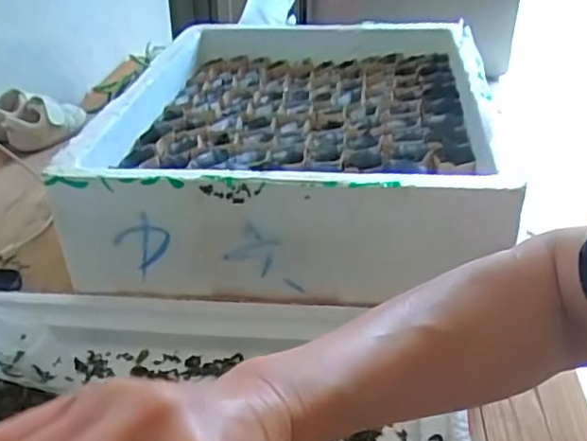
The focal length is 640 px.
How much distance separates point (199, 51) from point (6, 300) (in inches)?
17.54

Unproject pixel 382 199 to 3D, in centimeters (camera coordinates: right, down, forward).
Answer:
(6.5, -1.5, 46.6)

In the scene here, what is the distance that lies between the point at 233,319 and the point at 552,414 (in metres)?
0.26

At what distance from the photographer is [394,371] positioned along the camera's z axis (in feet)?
0.97

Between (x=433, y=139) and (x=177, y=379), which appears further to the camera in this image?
(x=433, y=139)

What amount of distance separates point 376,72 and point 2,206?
486 millimetres

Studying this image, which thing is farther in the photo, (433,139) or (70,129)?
(70,129)

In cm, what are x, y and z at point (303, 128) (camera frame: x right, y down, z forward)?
(1.0, -9.4, 65.8)

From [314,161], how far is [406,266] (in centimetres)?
14.6

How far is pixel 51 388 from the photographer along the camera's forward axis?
408 mm

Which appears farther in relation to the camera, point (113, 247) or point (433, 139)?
point (433, 139)

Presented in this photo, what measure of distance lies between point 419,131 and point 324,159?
11.2cm

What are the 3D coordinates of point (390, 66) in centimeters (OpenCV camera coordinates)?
(12.6, -19.8, 83.8)

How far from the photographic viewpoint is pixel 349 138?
2.088 feet

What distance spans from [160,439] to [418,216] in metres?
0.31

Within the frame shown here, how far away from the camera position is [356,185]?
465 millimetres

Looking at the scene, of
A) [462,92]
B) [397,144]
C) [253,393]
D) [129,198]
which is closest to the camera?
[253,393]

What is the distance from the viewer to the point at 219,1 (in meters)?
2.43

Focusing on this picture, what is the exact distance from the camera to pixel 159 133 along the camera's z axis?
0.64 metres

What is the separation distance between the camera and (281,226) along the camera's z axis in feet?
1.61

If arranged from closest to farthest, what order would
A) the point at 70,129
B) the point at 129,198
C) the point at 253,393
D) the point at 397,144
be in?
the point at 253,393 → the point at 129,198 → the point at 397,144 → the point at 70,129

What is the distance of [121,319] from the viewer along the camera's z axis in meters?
0.52

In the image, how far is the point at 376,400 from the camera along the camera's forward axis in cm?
29.4
